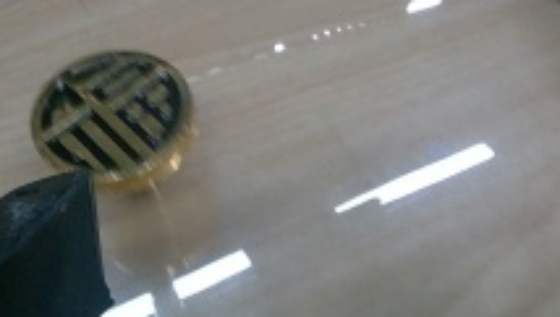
Query: which is deeper the point at <221, 281> or the point at <223, 19>
Result: the point at <223, 19>
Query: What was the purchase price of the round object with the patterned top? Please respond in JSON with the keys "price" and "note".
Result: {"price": null, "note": "The price cannot be determined from the photo."}
Query: Estimate how far from the lens the brass knob at <116, 116> is. Give it in centimetres.
Result: 11.8 cm
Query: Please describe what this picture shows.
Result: The picture shows a round, gold-coloured object with a dark patterned top on a glossy surface with bright reflections, with part of a dark object at the lower left.
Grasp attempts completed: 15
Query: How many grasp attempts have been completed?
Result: 15 grasp attempts.
Query: What's the range from the camera to the point at <433, 176> in centimetres?
Result: 14.7 cm
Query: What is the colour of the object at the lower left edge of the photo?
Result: Black.
